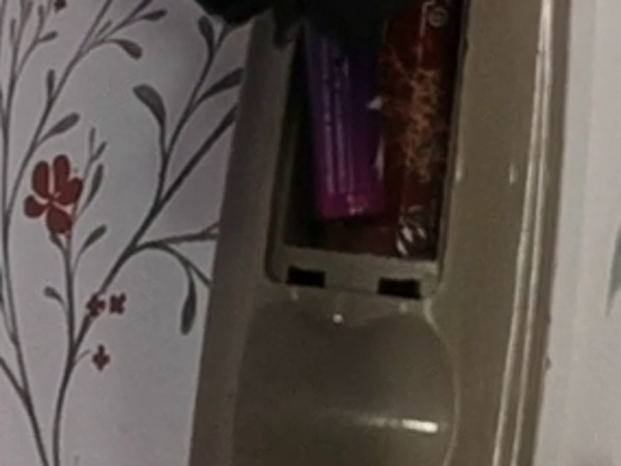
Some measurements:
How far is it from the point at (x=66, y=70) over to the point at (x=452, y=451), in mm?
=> The point at (x=66, y=70) and the point at (x=452, y=451) are 108 mm apart.
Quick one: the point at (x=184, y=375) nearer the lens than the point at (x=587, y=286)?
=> no
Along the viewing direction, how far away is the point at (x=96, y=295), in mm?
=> The distance between the camera and the point at (x=96, y=295) comes out to 134 mm.
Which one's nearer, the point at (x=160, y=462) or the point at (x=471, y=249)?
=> Between the point at (x=160, y=462) and the point at (x=471, y=249), the one that comes first in depth is the point at (x=471, y=249).
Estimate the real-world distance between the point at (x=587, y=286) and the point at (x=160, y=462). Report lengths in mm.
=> distance from the point at (x=587, y=286) to the point at (x=160, y=462) is roughly 77 mm
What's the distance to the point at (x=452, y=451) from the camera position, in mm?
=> The point at (x=452, y=451) lies at roughly 87 mm from the camera.
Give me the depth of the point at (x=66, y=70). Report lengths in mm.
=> The point at (x=66, y=70) is at a depth of 146 mm.
